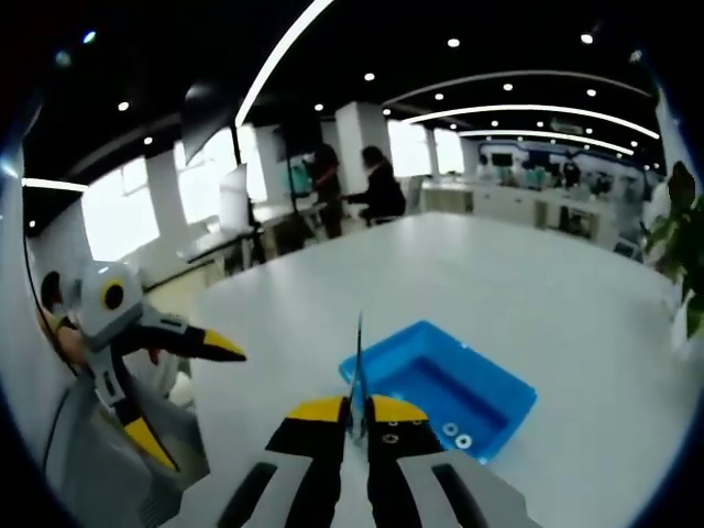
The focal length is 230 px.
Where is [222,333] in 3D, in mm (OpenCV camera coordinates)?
(-257, 101, 393)

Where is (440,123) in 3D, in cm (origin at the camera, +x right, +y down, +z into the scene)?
(216.1, -400.9, 461.8)

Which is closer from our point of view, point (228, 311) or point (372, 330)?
point (372, 330)

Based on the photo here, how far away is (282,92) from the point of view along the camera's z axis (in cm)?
255.3

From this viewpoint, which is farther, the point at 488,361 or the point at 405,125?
the point at 405,125

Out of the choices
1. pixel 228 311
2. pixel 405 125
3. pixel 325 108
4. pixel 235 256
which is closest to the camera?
pixel 228 311

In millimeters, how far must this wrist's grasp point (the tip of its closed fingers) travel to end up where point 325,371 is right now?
181

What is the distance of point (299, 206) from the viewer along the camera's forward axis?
2.157 meters

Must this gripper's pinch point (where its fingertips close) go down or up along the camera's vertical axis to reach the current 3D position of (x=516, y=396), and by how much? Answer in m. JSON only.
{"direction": "down", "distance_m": 0.047}

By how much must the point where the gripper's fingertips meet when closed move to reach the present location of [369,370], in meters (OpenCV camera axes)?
(0.012, 0.038, 0.124)

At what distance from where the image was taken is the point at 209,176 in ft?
10.076

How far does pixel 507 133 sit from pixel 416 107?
246.6 cm

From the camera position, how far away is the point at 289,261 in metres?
0.722

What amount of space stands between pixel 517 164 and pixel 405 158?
265.0cm

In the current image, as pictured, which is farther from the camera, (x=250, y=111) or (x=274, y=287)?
(x=250, y=111)

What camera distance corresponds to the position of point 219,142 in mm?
2954

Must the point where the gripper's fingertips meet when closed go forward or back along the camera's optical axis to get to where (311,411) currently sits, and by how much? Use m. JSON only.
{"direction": "back", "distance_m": 0.044}

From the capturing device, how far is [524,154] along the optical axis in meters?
3.582

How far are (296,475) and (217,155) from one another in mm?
4365

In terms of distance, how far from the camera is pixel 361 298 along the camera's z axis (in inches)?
17.75

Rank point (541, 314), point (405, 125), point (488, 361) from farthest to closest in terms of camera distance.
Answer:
point (405, 125) → point (541, 314) → point (488, 361)

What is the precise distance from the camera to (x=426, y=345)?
27.5 cm

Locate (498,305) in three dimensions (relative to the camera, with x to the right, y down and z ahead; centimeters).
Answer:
(25.7, 4.2, 36.0)

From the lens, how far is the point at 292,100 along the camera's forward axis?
2864 millimetres

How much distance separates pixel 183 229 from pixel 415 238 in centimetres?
395.2

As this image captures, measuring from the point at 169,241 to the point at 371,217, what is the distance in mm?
3463

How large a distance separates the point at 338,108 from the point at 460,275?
14.505 ft
